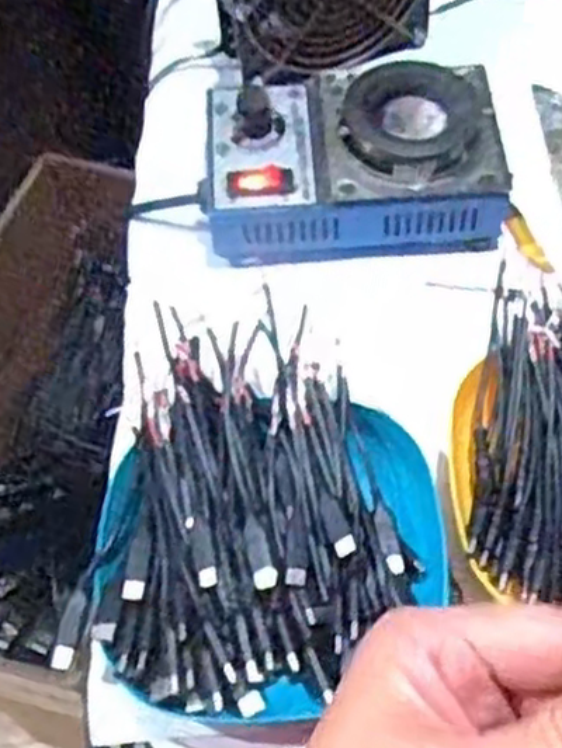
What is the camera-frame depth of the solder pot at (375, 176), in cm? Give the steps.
Edge pixels: (202, 184), (507, 162)
True size parallel to the image plane ≈ 15.8 cm
Size in pixels = √((507 − 202)² + (184 − 162)²) = 306 px
Focal length ≈ 1020 px
Distance = focal length × true size / size in pixels = 1020 × 15.8 / 306 = 52.7 cm
